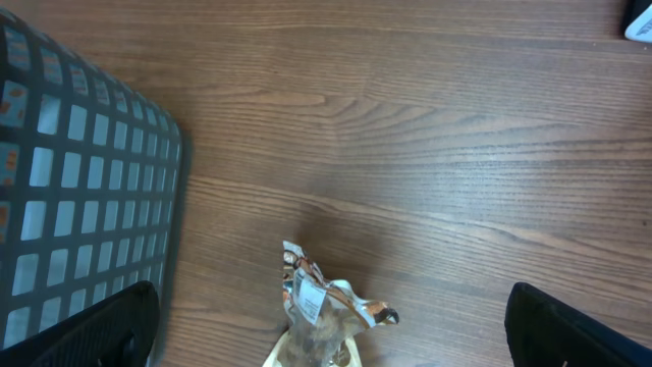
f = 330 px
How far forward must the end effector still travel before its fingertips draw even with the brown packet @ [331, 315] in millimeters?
150mm
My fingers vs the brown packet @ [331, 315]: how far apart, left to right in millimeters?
right: 4mm
